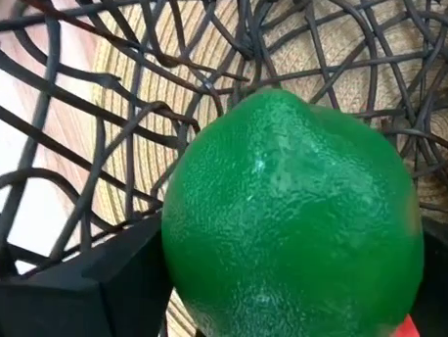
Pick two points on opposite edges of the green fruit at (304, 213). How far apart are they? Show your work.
True size ≈ 6.2 cm
Edge pixels: (162, 213), (419, 213)
Size in the image = 419 − 162 = 257 px
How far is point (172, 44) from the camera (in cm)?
17.9
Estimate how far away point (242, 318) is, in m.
0.072
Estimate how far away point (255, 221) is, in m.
0.068
